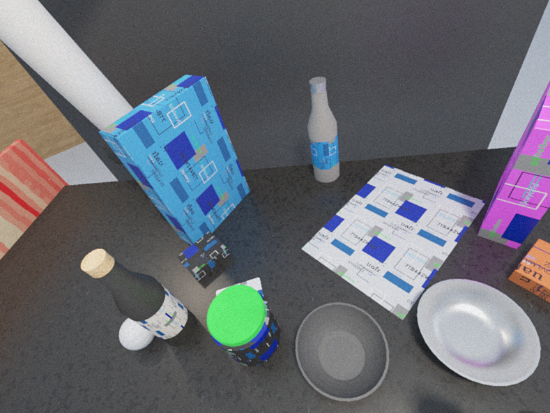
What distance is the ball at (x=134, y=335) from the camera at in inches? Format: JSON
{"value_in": 17.8}

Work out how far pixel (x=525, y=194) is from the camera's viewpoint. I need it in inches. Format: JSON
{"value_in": 15.7}

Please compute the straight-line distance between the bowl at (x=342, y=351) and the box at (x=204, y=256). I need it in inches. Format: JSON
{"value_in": 11.9}

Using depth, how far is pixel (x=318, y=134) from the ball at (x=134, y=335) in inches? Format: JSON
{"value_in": 19.2}

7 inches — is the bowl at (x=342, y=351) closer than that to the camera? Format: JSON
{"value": false}

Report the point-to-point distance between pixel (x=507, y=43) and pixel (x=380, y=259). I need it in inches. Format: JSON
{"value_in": 23.2}

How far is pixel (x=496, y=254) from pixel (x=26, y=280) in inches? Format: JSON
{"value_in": 38.3}

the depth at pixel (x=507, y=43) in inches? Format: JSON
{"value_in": 25.1}

